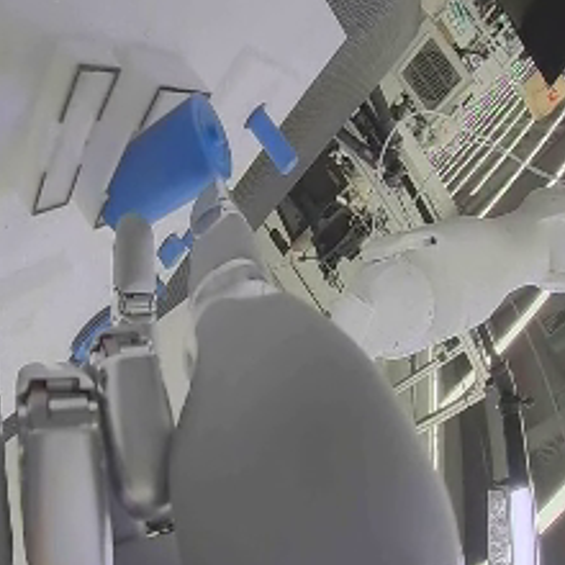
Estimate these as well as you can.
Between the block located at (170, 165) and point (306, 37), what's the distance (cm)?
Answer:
15.7 centimetres
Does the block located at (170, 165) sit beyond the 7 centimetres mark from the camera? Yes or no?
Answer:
Yes
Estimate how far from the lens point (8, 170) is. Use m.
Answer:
0.095 metres
